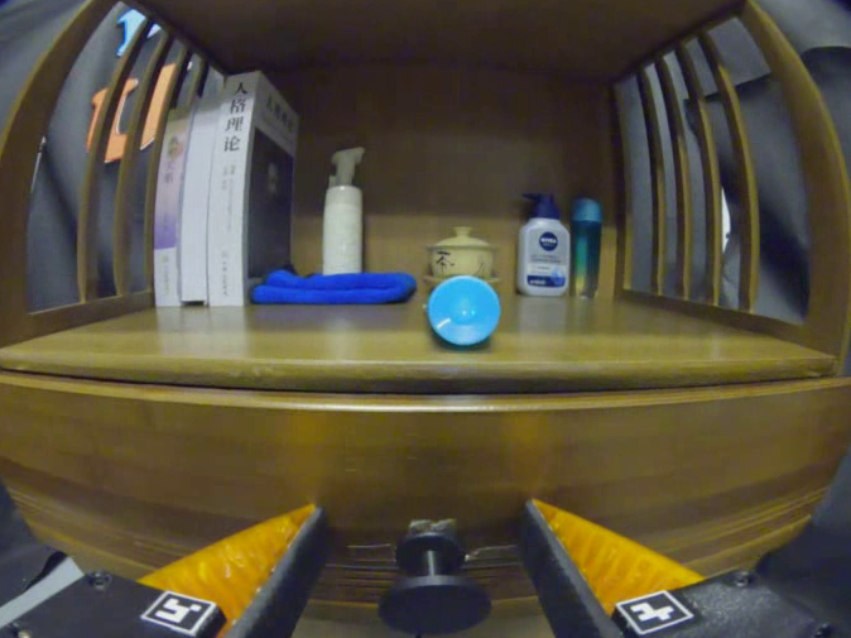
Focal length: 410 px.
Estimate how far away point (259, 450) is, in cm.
13.5
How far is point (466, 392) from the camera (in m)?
0.15
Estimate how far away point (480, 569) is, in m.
0.15
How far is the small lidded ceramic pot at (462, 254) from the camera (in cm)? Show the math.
True size ~ 7.1 cm
Opposite edges: (428, 253), (495, 256)
Apparent size = sqrt((495 - 428)**2 + (256 - 253)**2) = 67 px
Distance = focal length * true size / apparent size = 410 * 7.1 / 67 = 43.4 cm
